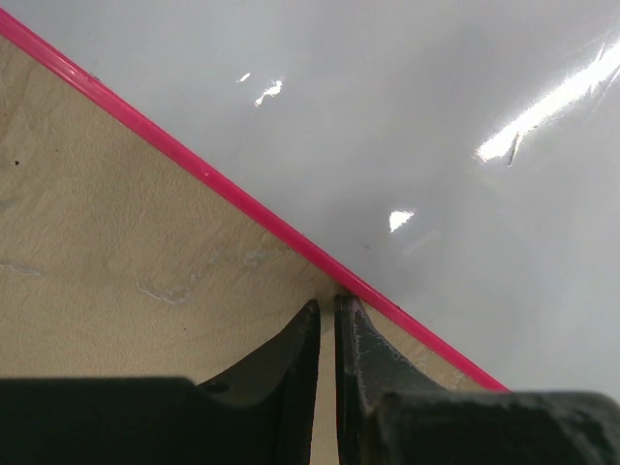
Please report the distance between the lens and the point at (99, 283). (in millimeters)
148 mm
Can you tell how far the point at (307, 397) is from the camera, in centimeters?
10.9 cm
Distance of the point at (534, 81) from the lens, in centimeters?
11.1 cm
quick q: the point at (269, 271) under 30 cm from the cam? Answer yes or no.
Yes
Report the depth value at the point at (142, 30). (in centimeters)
11.3 cm
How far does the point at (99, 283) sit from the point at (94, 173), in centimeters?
3.9 cm
